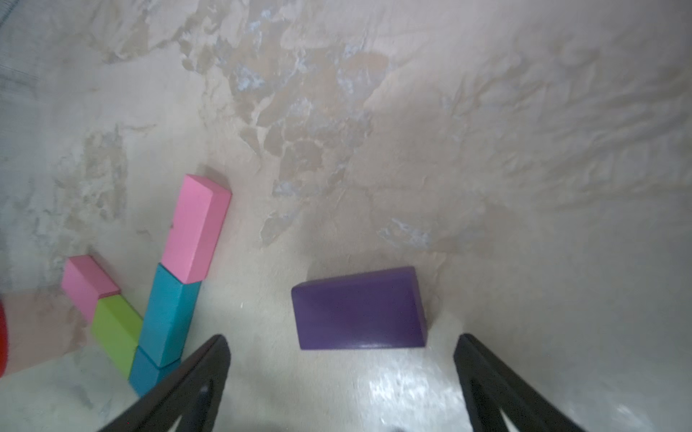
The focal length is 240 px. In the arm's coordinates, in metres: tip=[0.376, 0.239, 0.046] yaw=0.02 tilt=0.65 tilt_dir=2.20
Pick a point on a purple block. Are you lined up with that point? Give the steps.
Purple block: at (356, 311)
Where the gripper would land if it went straight down: (357, 336)
Gap right in the image ≈ -0.001 m
Gap up in the image ≈ 0.011 m
Image right, in the arm's axes = (cos(yaw), sin(yaw)) = (cos(0.02), sin(0.02)) = (1.000, 0.020)
Image up, in the arm's axes = (-sin(yaw), cos(yaw)) = (-0.020, 1.000)
Move = gap right · image right + gap up · image up = -0.001 · (1.000, 0.020) + 0.011 · (-0.020, 1.000) = (-0.001, 0.011) m
Target = tip + move = (0.376, 0.239) + (-0.001, 0.011) = (0.375, 0.250) m
Distance to move = √((-0.001)² + 0.011²) = 0.011 m
Lined up (within 0.02 m)? 0.011 < 0.02, so yes
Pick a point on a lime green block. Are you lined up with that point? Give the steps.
Lime green block: at (116, 324)
Where the gripper would land if it went straight down: (357, 336)
Gap right in the image ≈ -0.198 m
Gap up in the image ≈ -0.024 m (measured parallel to the ground, though from here the point appears above the landing spot)
Image right, in the arm's axes = (cos(yaw), sin(yaw)) = (cos(0.02), sin(0.02)) = (1.000, 0.020)
Image up, in the arm's axes = (-sin(yaw), cos(yaw)) = (-0.020, 1.000)
Move = gap right · image right + gap up · image up = -0.198 · (1.000, 0.020) + (-0.024) · (-0.020, 1.000) = (-0.198, -0.028) m
Target = tip + move = (0.376, 0.239) + (-0.198, -0.028) = (0.178, 0.211) m
Distance to move = √((-0.198)² + (-0.028)²) = 0.200 m
Lined up (within 0.02 m)? 0.200 ≥ 0.02, so no
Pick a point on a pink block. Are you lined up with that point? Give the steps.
Pink block: at (203, 198)
Where the gripper would land if it went straight down: (357, 336)
Gap right in the image ≈ -0.101 m
Gap up in the image ≈ 0.062 m
Image right, in the arm's axes = (cos(yaw), sin(yaw)) = (cos(0.02), sin(0.02)) = (1.000, 0.020)
Image up, in the arm's axes = (-sin(yaw), cos(yaw)) = (-0.020, 1.000)
Move = gap right · image right + gap up · image up = -0.101 · (1.000, 0.020) + 0.062 · (-0.020, 1.000) = (-0.102, 0.060) m
Target = tip + move = (0.376, 0.239) + (-0.102, 0.060) = (0.274, 0.299) m
Distance to move = √((-0.102)² + 0.060²) = 0.118 m
Lined up (within 0.02 m)? 0.118 ≥ 0.02, so no
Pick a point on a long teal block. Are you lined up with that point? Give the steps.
Long teal block: at (174, 296)
Where the gripper would land if it went straight down: (357, 336)
Gap right in the image ≈ -0.129 m
Gap up in the image ≈ 0.004 m
Image right, in the arm's axes = (cos(yaw), sin(yaw)) = (cos(0.02), sin(0.02)) = (1.000, 0.020)
Image up, in the arm's axes = (-sin(yaw), cos(yaw)) = (-0.020, 1.000)
Move = gap right · image right + gap up · image up = -0.129 · (1.000, 0.020) + 0.004 · (-0.020, 1.000) = (-0.129, 0.001) m
Target = tip + move = (0.376, 0.239) + (-0.129, 0.001) = (0.247, 0.240) m
Distance to move = √((-0.129)² + 0.001²) = 0.129 m
Lined up (within 0.02 m)? 0.129 ≥ 0.02, so no
